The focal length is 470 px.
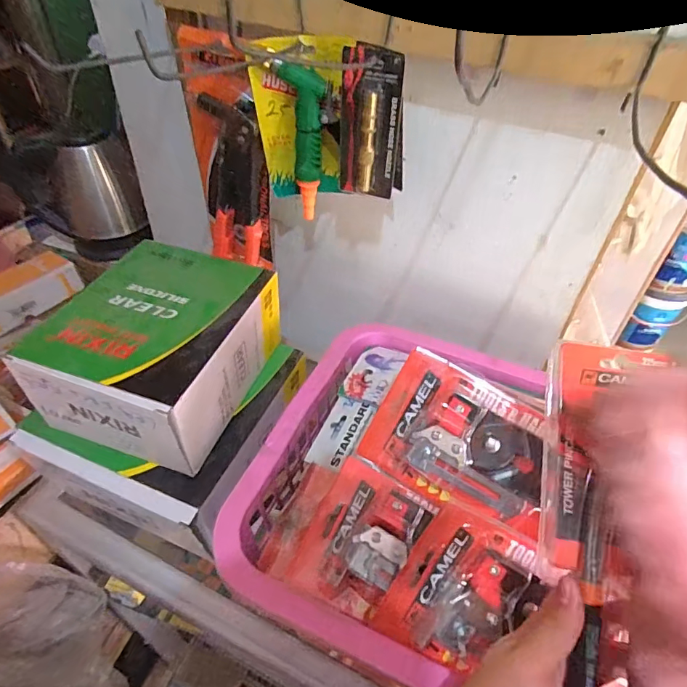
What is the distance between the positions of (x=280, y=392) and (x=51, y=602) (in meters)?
0.420

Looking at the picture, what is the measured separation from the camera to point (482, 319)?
0.624 metres

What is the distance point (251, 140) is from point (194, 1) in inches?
5.77

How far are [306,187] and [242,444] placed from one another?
306 mm

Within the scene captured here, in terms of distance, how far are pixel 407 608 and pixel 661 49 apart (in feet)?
1.460

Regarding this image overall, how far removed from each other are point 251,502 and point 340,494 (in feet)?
0.240

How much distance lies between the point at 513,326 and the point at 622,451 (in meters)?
0.388

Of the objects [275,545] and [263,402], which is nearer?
[275,545]

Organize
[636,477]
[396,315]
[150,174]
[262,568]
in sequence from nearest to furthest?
[636,477], [262,568], [396,315], [150,174]

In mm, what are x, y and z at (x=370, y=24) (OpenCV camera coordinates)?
(24, -291, 426)

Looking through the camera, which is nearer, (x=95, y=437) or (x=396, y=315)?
(x=95, y=437)

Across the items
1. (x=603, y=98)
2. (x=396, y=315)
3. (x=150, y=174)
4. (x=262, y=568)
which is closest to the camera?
(x=262, y=568)

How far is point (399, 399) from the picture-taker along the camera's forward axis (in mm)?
386

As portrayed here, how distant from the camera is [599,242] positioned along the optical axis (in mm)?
495

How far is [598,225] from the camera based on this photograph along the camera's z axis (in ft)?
1.592

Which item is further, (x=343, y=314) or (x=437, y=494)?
(x=343, y=314)

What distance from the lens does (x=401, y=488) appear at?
381 millimetres

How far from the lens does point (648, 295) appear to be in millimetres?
2186

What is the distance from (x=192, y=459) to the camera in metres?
0.402

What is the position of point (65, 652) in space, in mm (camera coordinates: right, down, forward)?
(-372, 414, 626)

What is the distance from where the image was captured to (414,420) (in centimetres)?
38.1

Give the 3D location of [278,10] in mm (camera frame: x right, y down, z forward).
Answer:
(-64, -326, 458)

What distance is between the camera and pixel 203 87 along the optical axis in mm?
515
